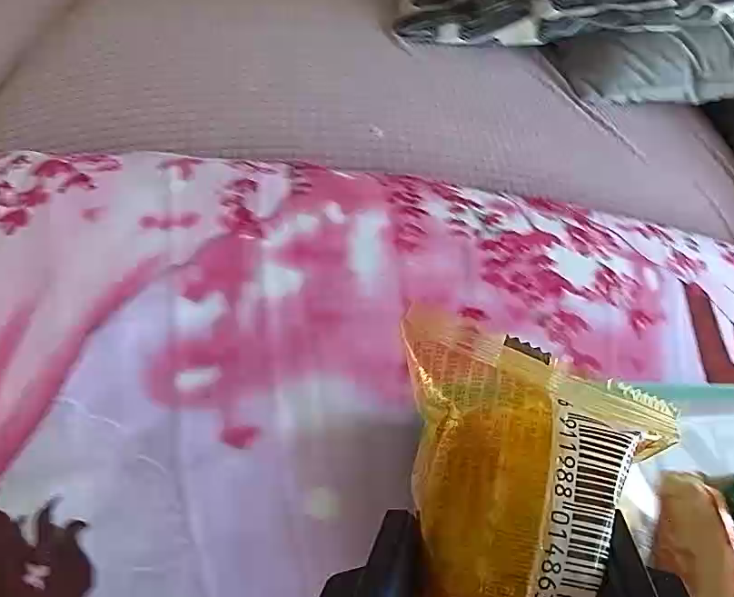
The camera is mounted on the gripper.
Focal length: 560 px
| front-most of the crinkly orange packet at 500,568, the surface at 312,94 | crinkly orange packet at 500,568 |
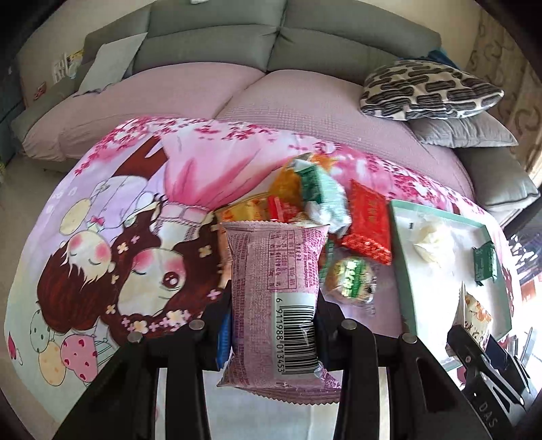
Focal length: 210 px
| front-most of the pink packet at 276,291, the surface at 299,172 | pink packet at 276,291 |
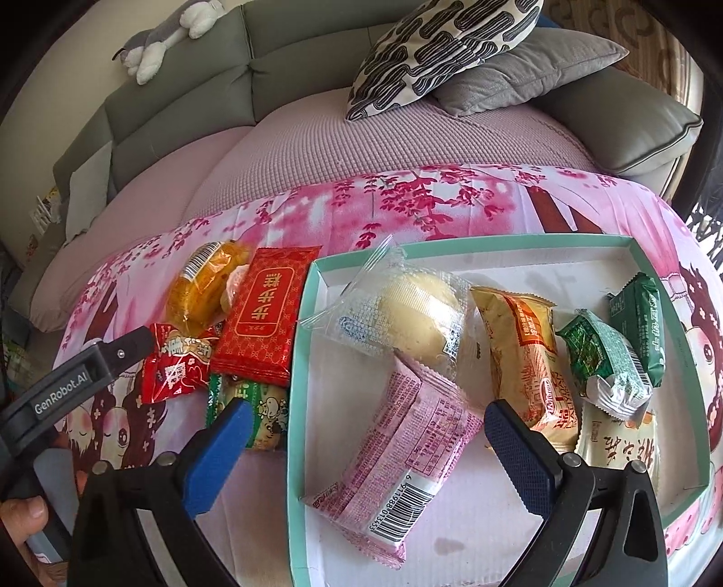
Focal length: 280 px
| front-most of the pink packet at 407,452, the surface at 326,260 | pink packet at 407,452 |
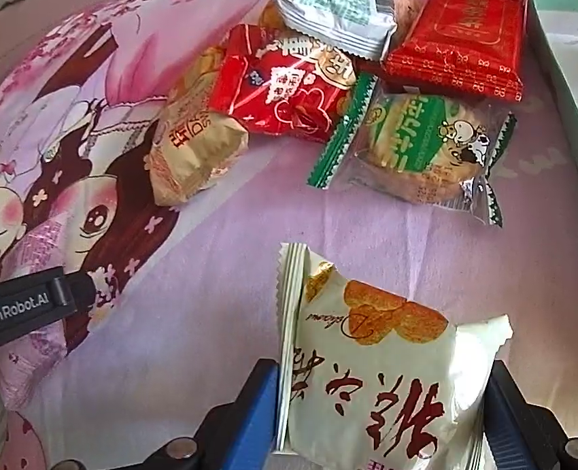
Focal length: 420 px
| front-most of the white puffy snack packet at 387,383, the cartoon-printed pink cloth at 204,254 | white puffy snack packet |
